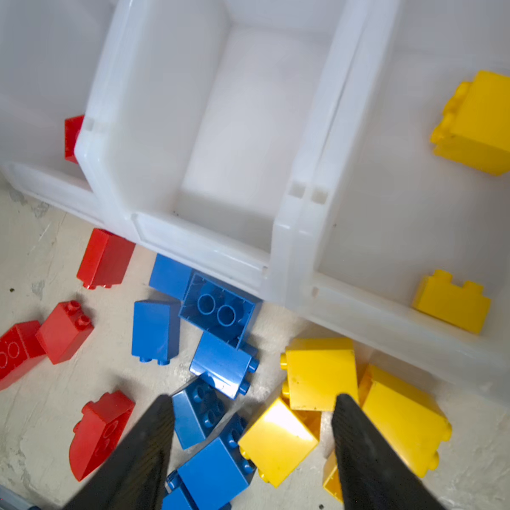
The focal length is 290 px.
Input: The red lego at pixel 98,431 to the right of the gripper?
Output: no
Input: Toward which side of the frame must the red lego at pixel 98,431 be moved to get to the yellow block at pixel 489,133? Say left or right.
Output: right
Input: In the frame, is the blue brick at pixel 154,342 to the right or to the left of the yellow block at pixel 489,133?
Output: left
Input: Relative to where the yellow block at pixel 489,133 is in the frame, is the blue brick at pixel 154,342 up or down?
Output: down
Input: In the camera image, is the blue brick at pixel 154,342 up or down from the red lego at pixel 98,431?
Output: up
